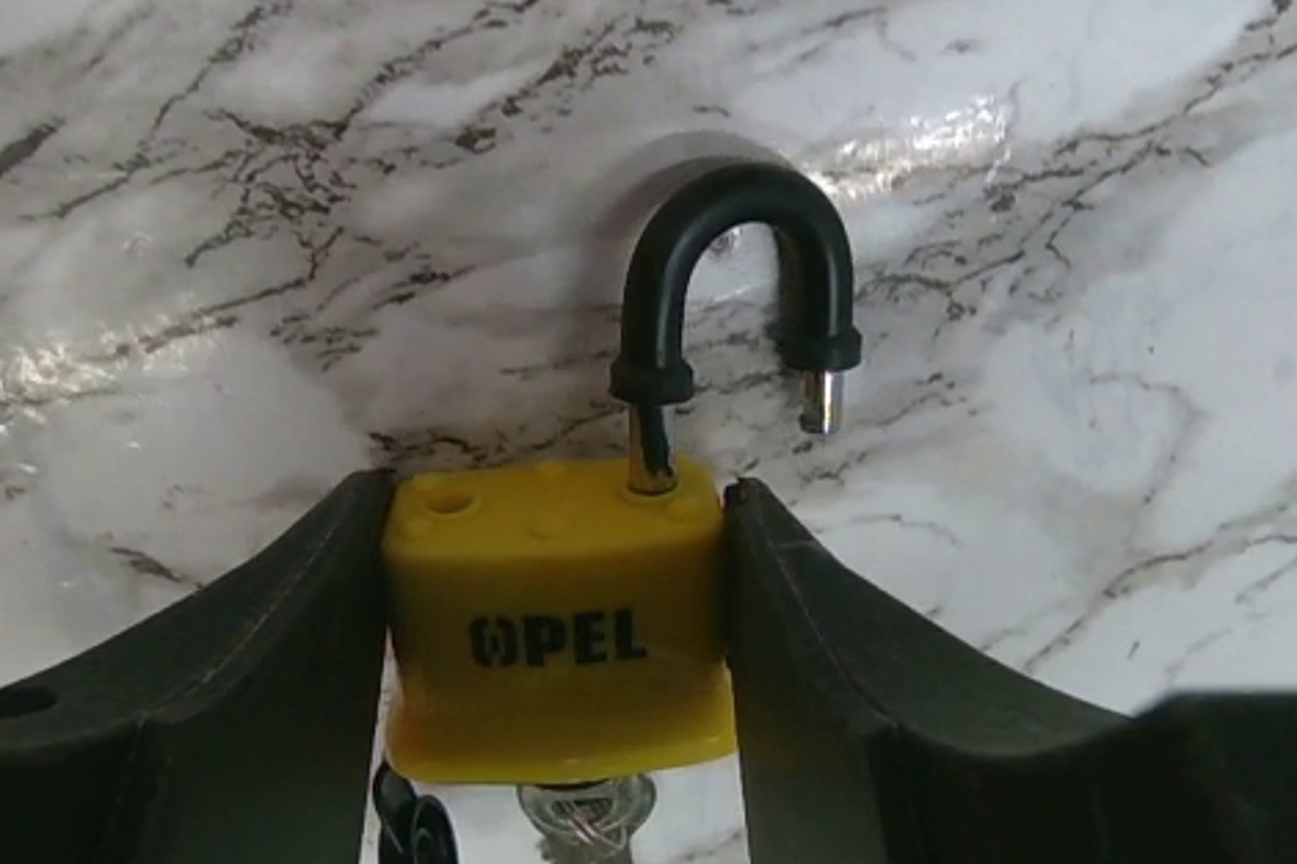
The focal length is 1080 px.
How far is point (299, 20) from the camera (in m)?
0.12
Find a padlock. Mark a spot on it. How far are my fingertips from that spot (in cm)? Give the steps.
Where the fingertips would meet: at (562, 497), depth ≈ 14.9 cm
Padlock: at (556, 589), depth ≈ 13.1 cm
Forward = object depth - fingertip depth = 13.1 - 14.9 = -1.8 cm
Right of the fingertips ≈ 0.0 cm
Down from the fingertips ≈ 0.9 cm
Straight-line distance = sqrt(forward^2 + right^2 + down^2) = sqrt((-1.8)^2 + 0.0^2 + 0.9^2) = 2.0 cm
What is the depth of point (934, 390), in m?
0.16
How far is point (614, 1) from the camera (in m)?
0.13
